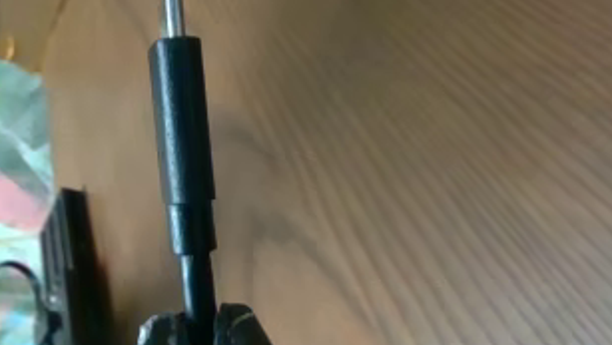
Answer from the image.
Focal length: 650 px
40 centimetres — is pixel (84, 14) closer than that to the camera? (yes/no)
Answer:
no
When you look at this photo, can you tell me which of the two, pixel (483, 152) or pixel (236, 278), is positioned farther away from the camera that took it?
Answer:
pixel (236, 278)
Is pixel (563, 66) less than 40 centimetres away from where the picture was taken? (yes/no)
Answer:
yes
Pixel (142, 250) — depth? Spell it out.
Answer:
forty-four centimetres
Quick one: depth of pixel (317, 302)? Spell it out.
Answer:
twenty-eight centimetres
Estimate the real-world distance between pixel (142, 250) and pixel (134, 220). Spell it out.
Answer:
three centimetres
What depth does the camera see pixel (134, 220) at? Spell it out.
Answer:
forty-six centimetres
